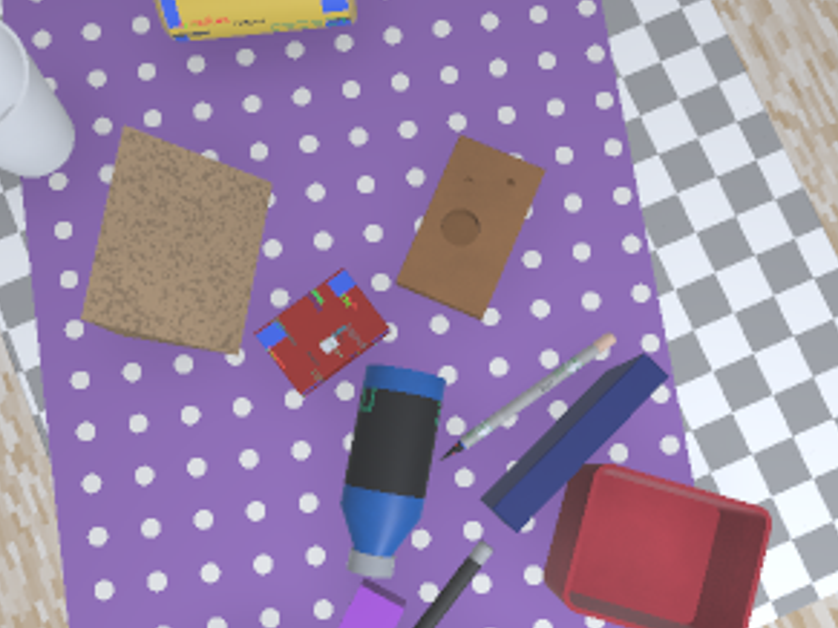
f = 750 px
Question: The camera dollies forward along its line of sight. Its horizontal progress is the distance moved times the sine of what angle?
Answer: 11 deg

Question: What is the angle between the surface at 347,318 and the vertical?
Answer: 90 deg

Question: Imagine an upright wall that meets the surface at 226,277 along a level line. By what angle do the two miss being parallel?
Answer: 53 deg

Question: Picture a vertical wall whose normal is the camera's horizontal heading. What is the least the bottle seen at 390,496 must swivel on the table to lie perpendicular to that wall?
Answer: 12 deg

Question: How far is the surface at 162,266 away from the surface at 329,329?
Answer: 11.7 cm

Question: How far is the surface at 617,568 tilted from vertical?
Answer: 90 deg

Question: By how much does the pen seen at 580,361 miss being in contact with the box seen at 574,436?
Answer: 1.2 cm

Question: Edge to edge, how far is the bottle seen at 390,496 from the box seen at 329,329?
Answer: 1.4 cm

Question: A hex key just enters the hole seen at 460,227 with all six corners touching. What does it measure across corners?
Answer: 2.7 cm

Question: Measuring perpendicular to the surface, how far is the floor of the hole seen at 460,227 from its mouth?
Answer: 1.1 cm

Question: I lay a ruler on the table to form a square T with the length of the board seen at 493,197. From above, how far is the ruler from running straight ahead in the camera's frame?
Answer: 67 deg

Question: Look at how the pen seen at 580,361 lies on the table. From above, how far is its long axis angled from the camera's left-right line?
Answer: 35 deg

